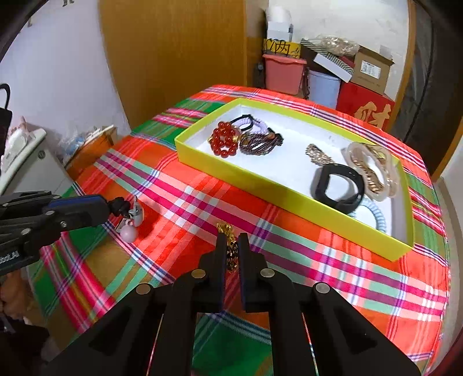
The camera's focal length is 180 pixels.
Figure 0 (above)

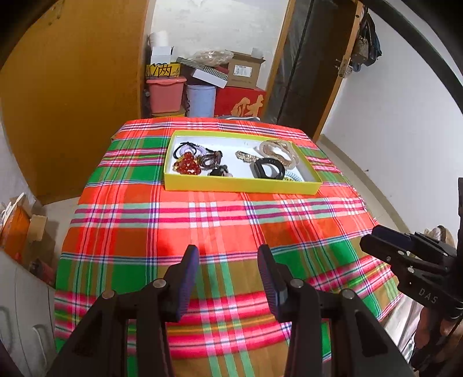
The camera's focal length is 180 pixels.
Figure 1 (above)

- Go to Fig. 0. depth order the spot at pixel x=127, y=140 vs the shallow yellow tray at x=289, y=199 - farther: the spot at pixel x=127, y=140
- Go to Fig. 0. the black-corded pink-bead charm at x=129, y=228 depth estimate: 4.8 inches
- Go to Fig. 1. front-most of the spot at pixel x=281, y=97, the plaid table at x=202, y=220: the plaid table at x=202, y=220
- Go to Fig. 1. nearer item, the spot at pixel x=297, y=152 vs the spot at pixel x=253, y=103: the spot at pixel x=297, y=152
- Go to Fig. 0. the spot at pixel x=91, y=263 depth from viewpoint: 5.1 inches
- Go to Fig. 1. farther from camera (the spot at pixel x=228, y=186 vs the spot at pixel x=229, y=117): the spot at pixel x=229, y=117
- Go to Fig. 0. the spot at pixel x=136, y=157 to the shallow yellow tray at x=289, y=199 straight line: 8.3 inches
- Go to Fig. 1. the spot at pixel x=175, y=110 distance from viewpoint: 35.9 inches
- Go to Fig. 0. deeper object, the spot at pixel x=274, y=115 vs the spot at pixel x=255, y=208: the spot at pixel x=274, y=115
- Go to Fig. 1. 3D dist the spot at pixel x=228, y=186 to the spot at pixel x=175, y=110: 34.6 inches
